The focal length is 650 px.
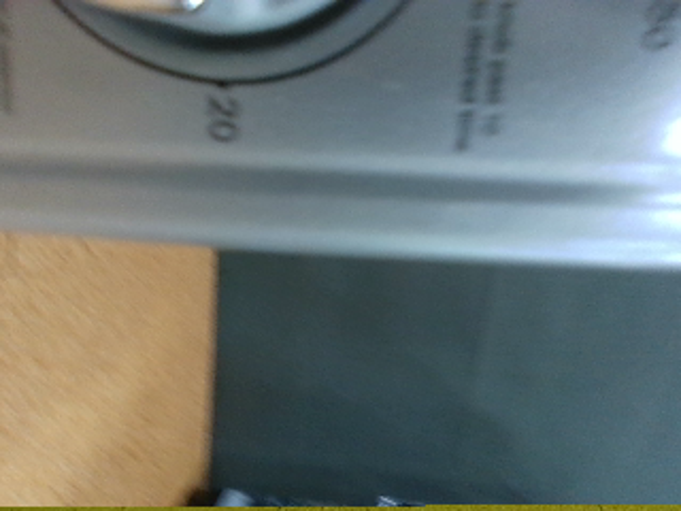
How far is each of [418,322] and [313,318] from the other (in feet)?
0.245

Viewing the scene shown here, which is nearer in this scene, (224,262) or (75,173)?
(75,173)

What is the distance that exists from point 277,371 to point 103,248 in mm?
220

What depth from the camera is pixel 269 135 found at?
6.3 centimetres

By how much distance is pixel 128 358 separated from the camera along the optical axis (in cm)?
33.3

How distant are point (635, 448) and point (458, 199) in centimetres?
46.5

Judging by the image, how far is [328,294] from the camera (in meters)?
0.458

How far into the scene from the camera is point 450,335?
0.452 metres

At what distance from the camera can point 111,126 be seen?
63 millimetres

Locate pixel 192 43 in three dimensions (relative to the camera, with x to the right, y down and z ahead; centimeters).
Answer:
(-1.5, -2.0, 6.1)

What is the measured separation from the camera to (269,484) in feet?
1.700

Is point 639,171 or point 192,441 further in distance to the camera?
point 192,441

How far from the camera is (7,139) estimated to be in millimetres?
64

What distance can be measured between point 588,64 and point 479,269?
377mm

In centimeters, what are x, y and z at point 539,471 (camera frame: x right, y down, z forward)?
(13.9, 16.1, 48.4)

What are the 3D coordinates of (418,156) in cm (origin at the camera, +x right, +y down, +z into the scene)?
(0.7, -0.9, 6.4)

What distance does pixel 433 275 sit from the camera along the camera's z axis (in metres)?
0.440

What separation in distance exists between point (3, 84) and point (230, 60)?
2.2 cm

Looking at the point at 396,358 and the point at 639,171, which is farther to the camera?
the point at 396,358

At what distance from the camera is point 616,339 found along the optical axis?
434 millimetres
